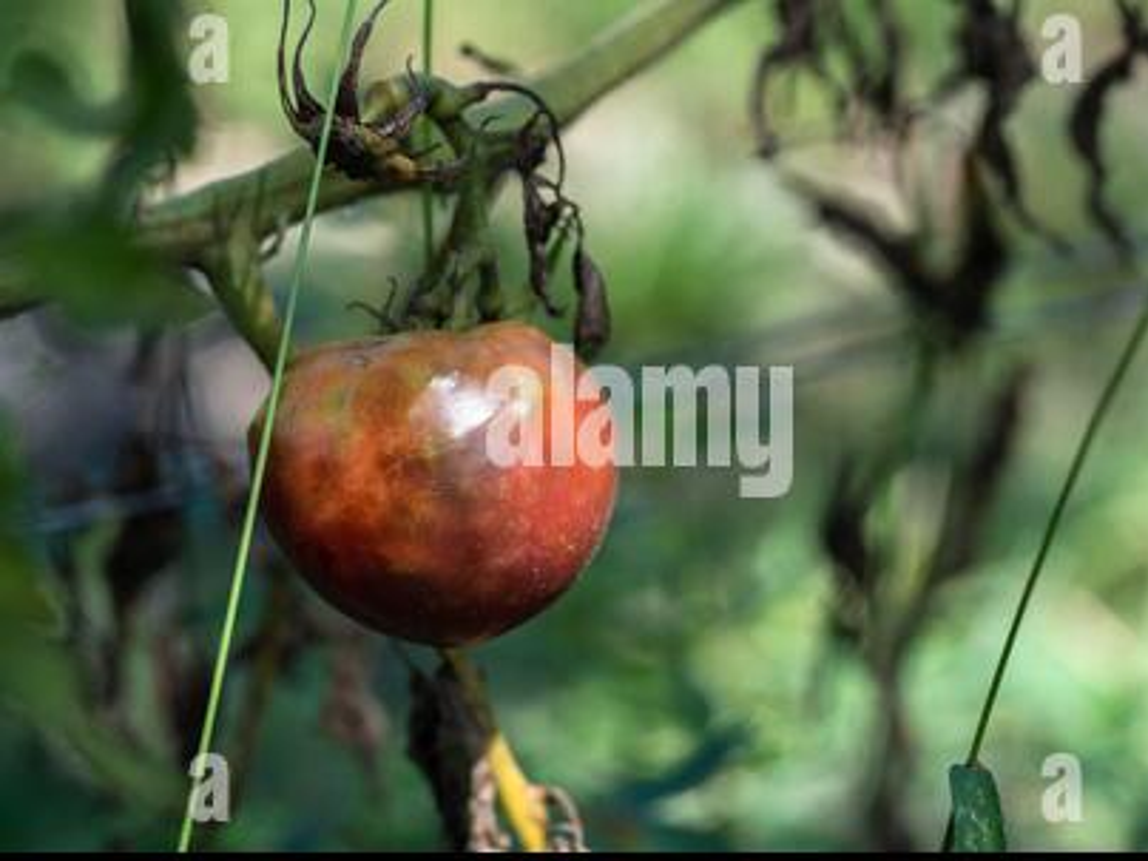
1. i need the depth for the green leaf at x=976, y=811
approximately 77.0 cm
2. how far away is the dark red tomato at x=433, y=481 from the green twig at x=1103, y=410
approximately 18.1 cm
3. Please report the distance between the lens and the curled dried leaf at x=589, y=305.
approximately 77.7 cm
4. width of the dark red tomato at x=433, y=481?
approximately 7.2 cm
5. The green leaf at x=976, y=811 width?
approximately 1.1 cm
